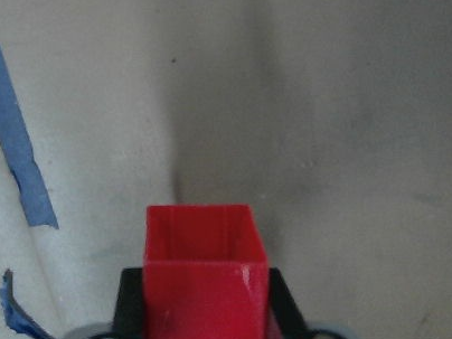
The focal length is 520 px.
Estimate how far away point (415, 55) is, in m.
0.164
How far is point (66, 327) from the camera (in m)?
0.194
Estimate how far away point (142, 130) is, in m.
0.172
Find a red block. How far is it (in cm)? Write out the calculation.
Pixel: (206, 270)
Edge pixels: (143, 293), (267, 293)
Size in pixels = 267 - 143 = 124 px
Actual size: about 3.1 cm
Distance from the camera = focal length * actual size / size in pixels = 520 * 3.1 / 124 = 13.0 cm
